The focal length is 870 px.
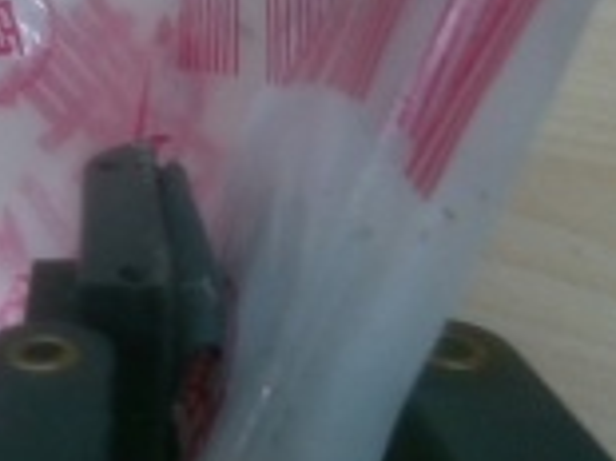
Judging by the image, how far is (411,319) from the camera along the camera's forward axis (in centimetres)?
7.1

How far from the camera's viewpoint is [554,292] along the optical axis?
0.148 metres

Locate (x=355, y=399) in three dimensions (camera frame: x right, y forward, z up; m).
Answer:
(0.003, 0.072, -0.013)

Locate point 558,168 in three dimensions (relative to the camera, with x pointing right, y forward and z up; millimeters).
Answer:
(41, 160, 11)

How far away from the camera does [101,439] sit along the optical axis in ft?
0.202

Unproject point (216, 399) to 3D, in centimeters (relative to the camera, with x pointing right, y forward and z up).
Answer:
(-0.9, 8.0, -1.5)

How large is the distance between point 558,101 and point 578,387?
54 mm

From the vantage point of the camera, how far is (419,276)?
72 mm

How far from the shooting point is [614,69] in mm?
171

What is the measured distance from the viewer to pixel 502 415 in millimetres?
69

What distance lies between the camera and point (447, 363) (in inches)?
2.94

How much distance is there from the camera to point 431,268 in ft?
0.236

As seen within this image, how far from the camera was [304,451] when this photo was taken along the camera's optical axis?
0.241 feet
